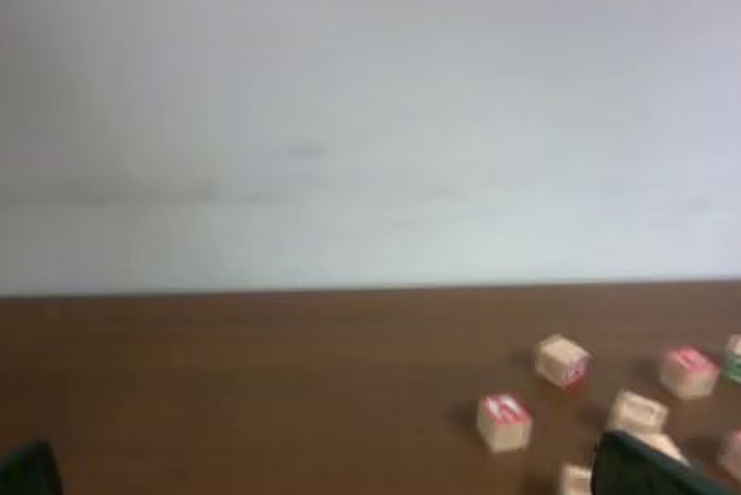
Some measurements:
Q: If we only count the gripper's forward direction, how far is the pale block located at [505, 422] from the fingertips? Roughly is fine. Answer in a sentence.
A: The axial distance from the jaws to the pale block located at [505, 422] is 26 cm.
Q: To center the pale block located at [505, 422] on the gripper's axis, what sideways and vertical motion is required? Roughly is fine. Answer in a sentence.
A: The sideways and vertical offset from the gripper's axis to the pale block located at [505, 422] is 14 cm right and 22 cm down.
